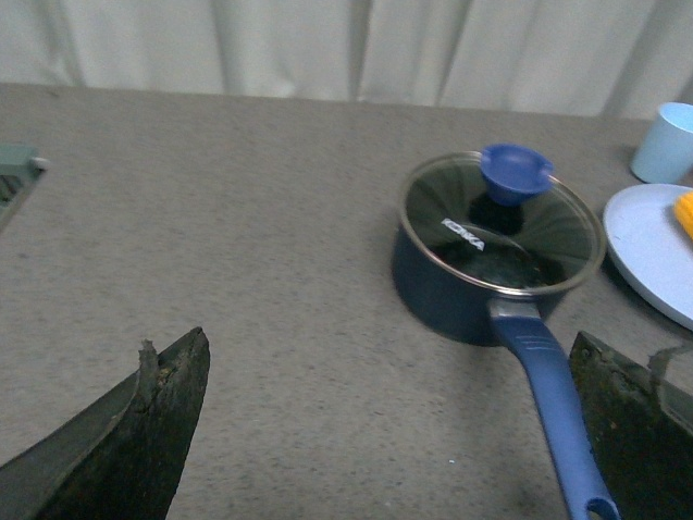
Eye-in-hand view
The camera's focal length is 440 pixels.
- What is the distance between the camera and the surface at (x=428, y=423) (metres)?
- 0.326m, roughly.
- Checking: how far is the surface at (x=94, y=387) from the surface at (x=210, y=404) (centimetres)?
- It comes to 9.1cm.
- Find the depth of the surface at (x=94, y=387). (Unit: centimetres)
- I'd estimate 32.7cm.
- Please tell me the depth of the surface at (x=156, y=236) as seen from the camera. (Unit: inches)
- It's about 17.3in away.
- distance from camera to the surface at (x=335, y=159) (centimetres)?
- It's roughly 55.3cm from the lens.
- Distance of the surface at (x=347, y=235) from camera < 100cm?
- yes
